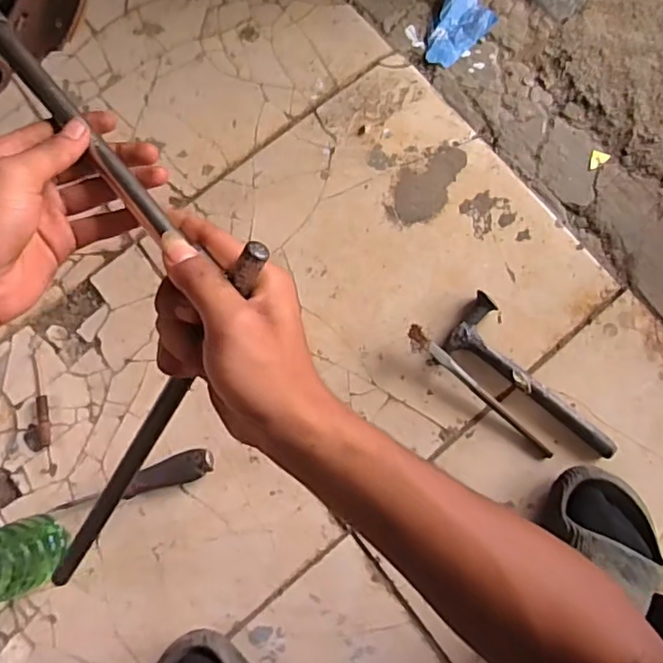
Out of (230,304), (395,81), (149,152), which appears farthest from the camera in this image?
(395,81)

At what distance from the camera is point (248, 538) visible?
2.096ft

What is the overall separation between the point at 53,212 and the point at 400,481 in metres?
0.253

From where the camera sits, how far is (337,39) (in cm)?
68.4

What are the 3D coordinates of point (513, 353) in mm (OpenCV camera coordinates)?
(201, 20, 623)

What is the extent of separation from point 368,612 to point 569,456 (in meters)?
0.252

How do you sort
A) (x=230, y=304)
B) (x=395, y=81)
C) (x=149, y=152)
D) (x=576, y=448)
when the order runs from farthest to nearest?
(x=395, y=81)
(x=576, y=448)
(x=149, y=152)
(x=230, y=304)

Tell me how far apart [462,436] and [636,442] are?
18.1 centimetres

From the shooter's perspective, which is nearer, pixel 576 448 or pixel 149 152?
pixel 149 152

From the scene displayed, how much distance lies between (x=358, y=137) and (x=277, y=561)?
46.9 centimetres

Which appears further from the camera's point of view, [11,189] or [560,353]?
[560,353]

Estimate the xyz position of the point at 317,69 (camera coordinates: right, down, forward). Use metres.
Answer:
(-0.017, -0.328, 0.680)

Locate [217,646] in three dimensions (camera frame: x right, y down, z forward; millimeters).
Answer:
(-101, 284, 602)

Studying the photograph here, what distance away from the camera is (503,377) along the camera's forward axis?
0.617 m

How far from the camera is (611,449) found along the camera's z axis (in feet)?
1.914

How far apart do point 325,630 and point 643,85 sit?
0.702m

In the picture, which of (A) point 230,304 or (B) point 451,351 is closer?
(A) point 230,304

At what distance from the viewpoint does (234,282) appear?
313 mm

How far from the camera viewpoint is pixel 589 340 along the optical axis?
0.612 m

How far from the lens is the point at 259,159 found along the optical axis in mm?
675

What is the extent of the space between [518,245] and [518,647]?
415 millimetres

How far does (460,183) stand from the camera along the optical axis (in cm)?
64.8

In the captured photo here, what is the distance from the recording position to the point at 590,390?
1.985ft
